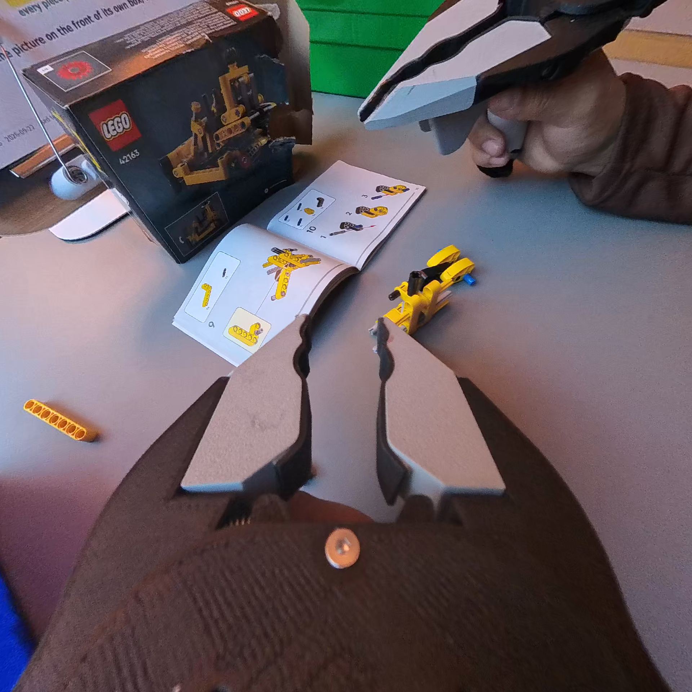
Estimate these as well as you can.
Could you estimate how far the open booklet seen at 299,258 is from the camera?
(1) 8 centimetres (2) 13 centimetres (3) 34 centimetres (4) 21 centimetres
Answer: (4) 21 centimetres
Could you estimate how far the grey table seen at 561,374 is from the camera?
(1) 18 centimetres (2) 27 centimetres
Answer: (1) 18 centimetres
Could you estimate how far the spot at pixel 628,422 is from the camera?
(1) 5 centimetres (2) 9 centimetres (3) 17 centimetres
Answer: (3) 17 centimetres
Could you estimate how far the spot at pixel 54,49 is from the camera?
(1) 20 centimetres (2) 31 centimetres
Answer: (1) 20 centimetres
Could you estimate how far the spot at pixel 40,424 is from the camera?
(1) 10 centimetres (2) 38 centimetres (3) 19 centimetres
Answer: (3) 19 centimetres
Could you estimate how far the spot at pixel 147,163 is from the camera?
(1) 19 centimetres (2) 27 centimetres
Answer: (1) 19 centimetres
